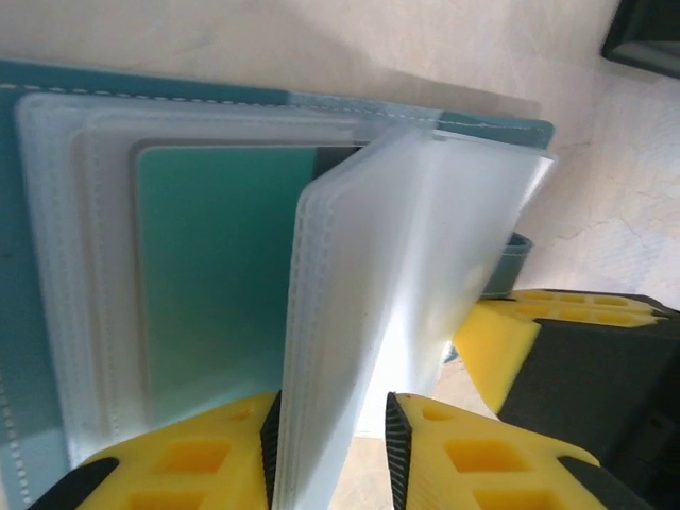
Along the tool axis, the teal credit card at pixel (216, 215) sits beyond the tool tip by 0.007 m.
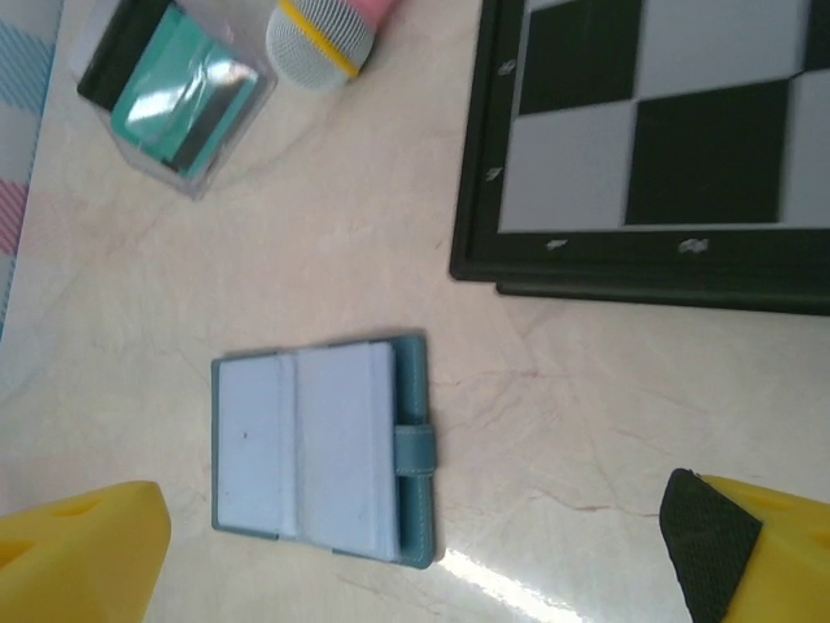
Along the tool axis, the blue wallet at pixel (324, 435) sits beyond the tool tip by 0.132 m.
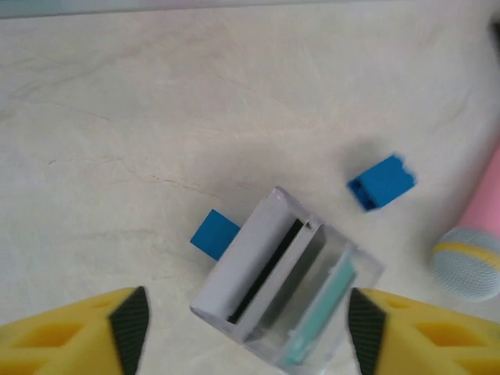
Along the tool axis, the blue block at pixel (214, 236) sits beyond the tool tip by 0.132 m.
